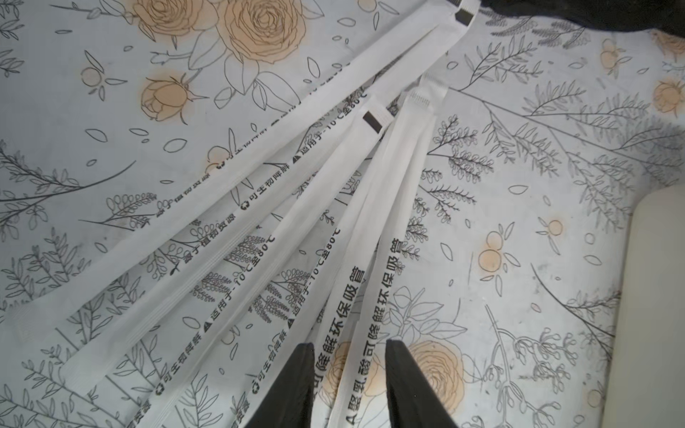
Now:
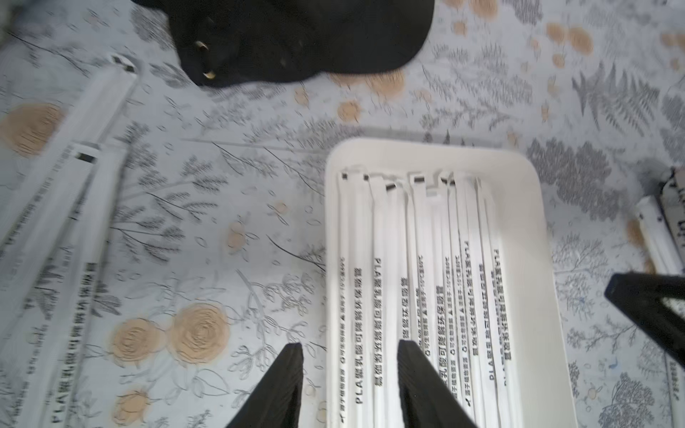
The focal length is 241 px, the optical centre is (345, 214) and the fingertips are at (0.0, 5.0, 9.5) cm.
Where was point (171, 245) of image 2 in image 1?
[408, 246]
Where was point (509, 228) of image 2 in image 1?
out of view
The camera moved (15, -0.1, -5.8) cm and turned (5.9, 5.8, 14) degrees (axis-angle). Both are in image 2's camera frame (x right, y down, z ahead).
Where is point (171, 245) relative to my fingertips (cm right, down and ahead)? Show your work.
Match in image 1: (408, 246)
Lens distortion: small
With the camera's turn undone = (408, 246) rotated by (-5.9, -5.8, -14) degrees = (392, 257)
Disparity in x = 392 - 171 = 221 px
Pixels from centre = 392 - 345 = 47 px
Depth = (focal length · move right - pixels from centre · move ahead) / disparity = (241 · 15 - 47 · (-5.8)) / 221 = (3615 - (-272.6)) / 221 = 3887.6 / 221 = 17.6 cm
Right of the camera ≈ -12.8 cm
Down from the camera ≈ 2.1 cm
From the fingertips = (right, down, depth) - fingertips = (-12.8, 2.1, 17.6) - (0.0, 5.0, 9.5) = (-12.8, -2.9, 8.1) cm
Between the fingers? no
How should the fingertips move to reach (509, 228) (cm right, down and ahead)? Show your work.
Match in image 1: out of view, so can't triangulate
Depth by eye ≈ 22.6 cm
Right of the camera ≈ 15.4 cm
Down from the camera ≈ 1.1 cm
From the fingertips = (right, down, depth) - fingertips = (15.4, 1.1, 22.6) - (0.0, 5.0, 9.5) = (15.4, -3.9, 13.1) cm
Between the fingers? no
